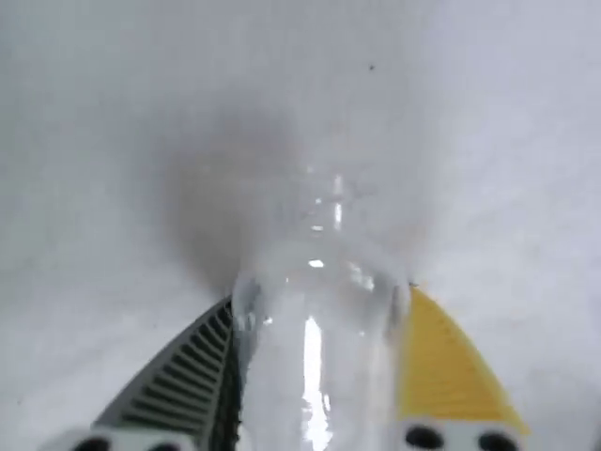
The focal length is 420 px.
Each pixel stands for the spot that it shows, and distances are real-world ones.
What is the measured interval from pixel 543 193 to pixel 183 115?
0.112 m

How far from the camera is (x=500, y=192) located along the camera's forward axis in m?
0.133

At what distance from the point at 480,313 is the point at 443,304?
1.4cm

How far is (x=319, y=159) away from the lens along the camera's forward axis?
0.121 m

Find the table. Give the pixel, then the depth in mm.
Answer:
[114,113], 109 mm

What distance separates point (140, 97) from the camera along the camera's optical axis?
109mm

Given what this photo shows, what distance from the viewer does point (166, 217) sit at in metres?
0.119

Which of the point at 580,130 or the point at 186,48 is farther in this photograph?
the point at 580,130

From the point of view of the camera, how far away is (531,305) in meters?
0.147

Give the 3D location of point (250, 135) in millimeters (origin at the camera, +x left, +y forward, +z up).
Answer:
(14, 116, 25)

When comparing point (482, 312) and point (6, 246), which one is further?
point (482, 312)

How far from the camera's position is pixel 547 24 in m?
0.120

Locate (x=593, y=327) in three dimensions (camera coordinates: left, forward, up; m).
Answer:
(-0.106, 0.153, -0.036)

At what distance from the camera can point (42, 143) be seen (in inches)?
4.28

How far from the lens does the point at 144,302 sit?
0.125 metres

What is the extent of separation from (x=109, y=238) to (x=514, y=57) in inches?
4.93

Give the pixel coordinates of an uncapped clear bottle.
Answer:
[310,377]

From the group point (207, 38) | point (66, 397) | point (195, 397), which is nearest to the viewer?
point (195, 397)

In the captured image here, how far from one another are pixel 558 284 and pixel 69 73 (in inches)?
6.36
